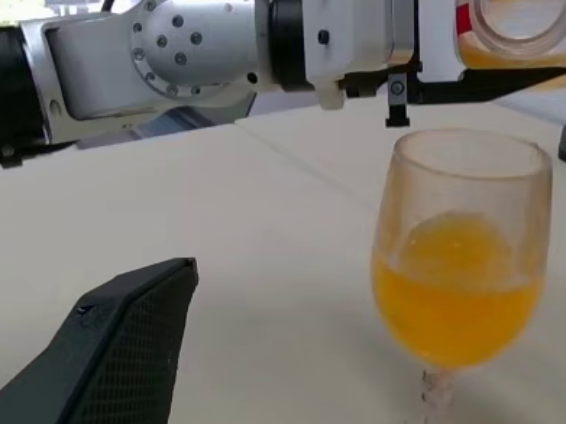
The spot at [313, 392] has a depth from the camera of 31.5 cm.
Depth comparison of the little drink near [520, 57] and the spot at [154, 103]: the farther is the spot at [154, 103].
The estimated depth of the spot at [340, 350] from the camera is 34.2 cm.
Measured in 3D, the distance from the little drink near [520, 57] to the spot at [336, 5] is 7.5 cm.
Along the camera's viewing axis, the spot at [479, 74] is 23.3 cm out.
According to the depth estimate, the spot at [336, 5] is 20.6 cm from the camera.
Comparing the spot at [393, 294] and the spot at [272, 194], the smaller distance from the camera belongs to the spot at [393, 294].
